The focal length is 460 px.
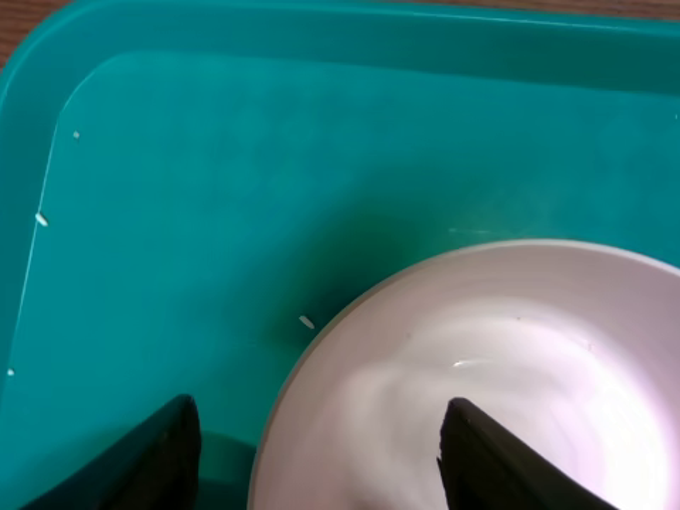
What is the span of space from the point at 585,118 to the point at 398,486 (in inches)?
4.87

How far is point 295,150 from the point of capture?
0.153 m

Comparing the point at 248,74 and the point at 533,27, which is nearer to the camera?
the point at 533,27

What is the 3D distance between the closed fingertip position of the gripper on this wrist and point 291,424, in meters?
0.019

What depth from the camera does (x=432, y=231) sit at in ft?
0.480

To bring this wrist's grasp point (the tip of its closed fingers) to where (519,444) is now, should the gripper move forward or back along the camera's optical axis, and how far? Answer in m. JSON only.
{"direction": "back", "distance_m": 0.020}

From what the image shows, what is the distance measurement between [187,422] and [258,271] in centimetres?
7.0

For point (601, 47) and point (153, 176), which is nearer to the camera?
point (601, 47)

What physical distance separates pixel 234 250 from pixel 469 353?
0.264ft

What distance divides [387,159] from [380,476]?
0.313 feet

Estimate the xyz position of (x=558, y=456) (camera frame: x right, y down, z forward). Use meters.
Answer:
(0.060, 0.055, 0.128)

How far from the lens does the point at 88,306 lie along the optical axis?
156 mm

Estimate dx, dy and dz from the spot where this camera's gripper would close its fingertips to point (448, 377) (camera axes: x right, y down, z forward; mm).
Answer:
(34, -1, 33)

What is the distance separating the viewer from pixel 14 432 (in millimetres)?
155

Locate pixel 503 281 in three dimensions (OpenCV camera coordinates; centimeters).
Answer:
(4.0, 0.6, 11.3)

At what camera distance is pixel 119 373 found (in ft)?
0.502

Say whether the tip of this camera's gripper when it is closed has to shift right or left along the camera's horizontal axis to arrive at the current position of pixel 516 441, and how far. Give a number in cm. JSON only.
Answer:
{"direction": "right", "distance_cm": 3.3}

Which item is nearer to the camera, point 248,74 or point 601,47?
point 601,47

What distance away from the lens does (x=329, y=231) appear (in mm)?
150

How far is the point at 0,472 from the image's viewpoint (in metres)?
0.155

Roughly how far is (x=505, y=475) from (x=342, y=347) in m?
0.054

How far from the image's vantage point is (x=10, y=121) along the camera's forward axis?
0.502 feet

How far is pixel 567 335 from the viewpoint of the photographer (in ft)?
0.404

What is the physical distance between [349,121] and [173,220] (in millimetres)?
69

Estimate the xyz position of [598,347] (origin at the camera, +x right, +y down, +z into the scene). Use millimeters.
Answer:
(67, 24, 122)
